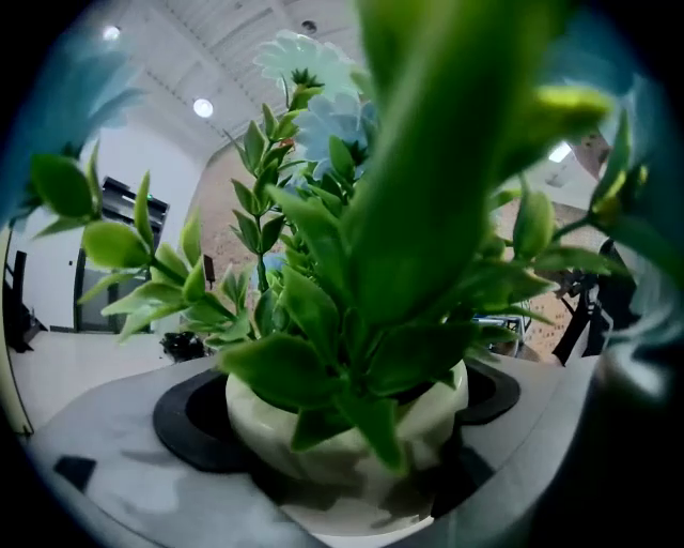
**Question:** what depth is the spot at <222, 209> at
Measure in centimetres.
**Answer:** 252.5 cm.

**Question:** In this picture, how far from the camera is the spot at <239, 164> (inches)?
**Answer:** 105.6 in.

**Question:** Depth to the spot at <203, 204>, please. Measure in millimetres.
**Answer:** 2837 mm.

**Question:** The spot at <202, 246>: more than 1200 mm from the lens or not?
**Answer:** Yes.

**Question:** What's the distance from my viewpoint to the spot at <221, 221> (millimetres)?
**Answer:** 2463 mm.

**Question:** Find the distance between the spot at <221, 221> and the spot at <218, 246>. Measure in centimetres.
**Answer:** 50.9 cm.

